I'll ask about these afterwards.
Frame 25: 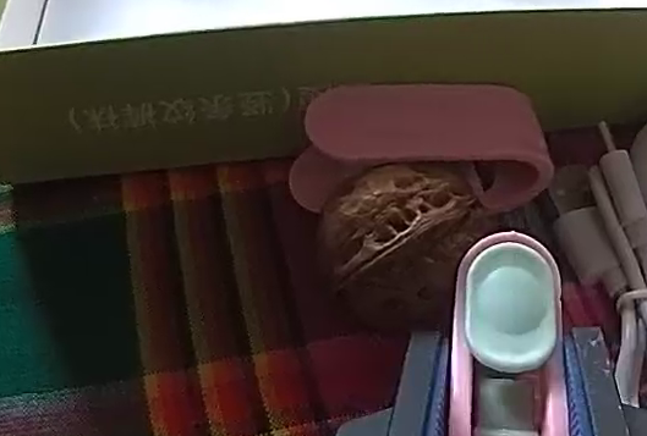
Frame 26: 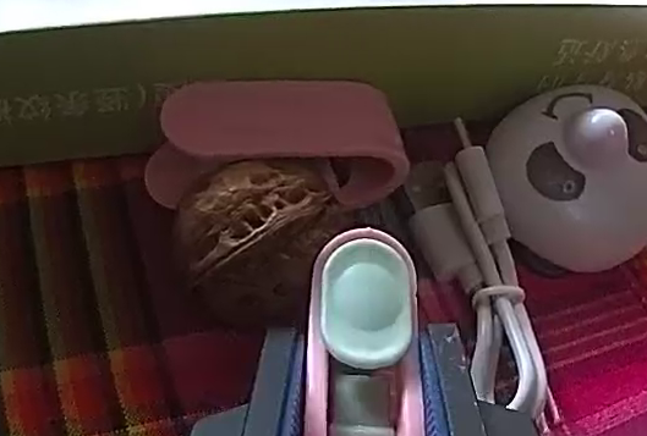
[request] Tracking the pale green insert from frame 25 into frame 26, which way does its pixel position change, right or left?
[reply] left
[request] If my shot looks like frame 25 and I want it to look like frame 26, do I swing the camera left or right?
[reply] right
